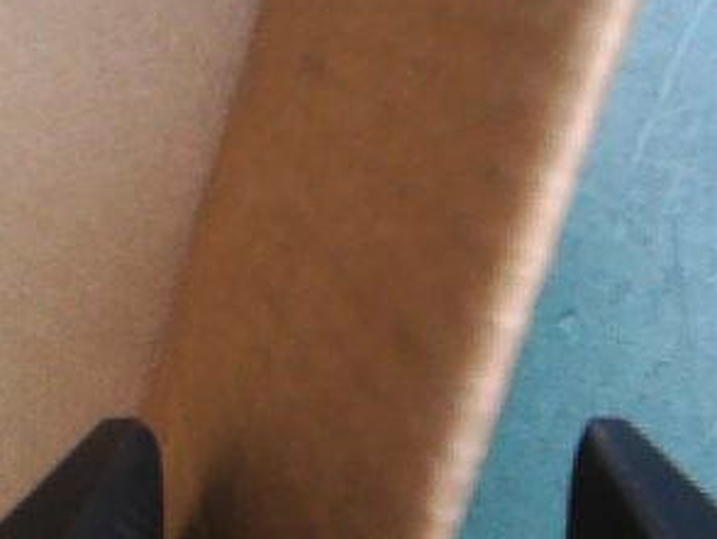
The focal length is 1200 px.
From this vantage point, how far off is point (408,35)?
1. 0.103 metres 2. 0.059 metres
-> 1
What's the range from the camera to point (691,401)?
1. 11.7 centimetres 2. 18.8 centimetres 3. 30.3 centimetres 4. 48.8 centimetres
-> 2
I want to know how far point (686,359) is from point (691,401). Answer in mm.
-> 7 millimetres
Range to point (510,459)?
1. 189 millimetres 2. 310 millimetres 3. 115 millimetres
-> 1
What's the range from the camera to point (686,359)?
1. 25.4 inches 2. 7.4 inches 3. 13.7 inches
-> 2
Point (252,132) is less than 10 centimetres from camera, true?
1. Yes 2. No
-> 2
